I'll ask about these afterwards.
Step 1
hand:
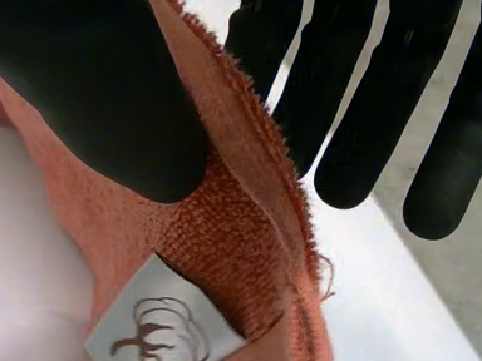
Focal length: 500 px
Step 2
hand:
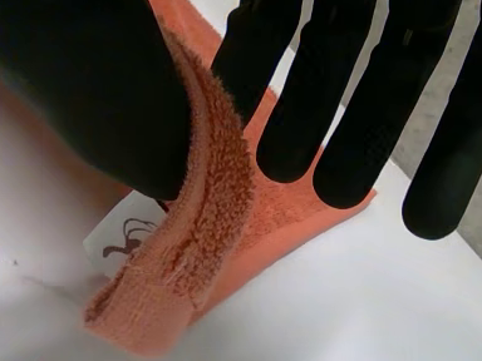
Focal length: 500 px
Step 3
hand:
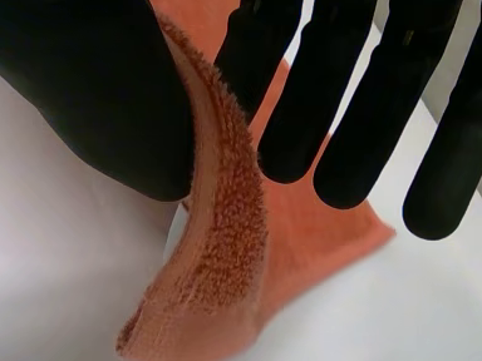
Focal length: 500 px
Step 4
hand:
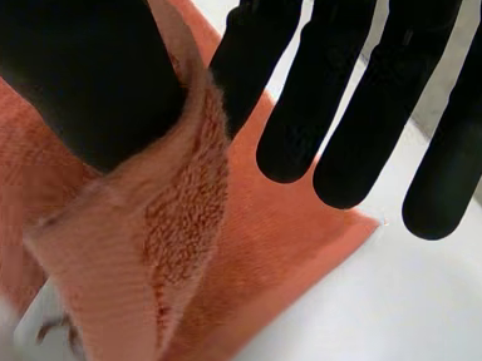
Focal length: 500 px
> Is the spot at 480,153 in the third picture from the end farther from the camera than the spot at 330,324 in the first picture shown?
no
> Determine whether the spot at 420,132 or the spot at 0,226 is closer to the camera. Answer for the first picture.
spot at 0,226
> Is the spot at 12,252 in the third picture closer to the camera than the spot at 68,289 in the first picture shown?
yes
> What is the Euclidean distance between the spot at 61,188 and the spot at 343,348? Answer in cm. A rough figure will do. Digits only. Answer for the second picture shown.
16
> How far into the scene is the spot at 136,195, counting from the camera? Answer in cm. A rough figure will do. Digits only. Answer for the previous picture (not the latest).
29
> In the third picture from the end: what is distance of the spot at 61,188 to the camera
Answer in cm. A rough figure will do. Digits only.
20
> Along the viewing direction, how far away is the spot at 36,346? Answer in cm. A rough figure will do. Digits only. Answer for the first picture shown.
27
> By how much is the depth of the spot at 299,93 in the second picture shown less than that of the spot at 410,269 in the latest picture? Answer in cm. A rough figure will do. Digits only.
25
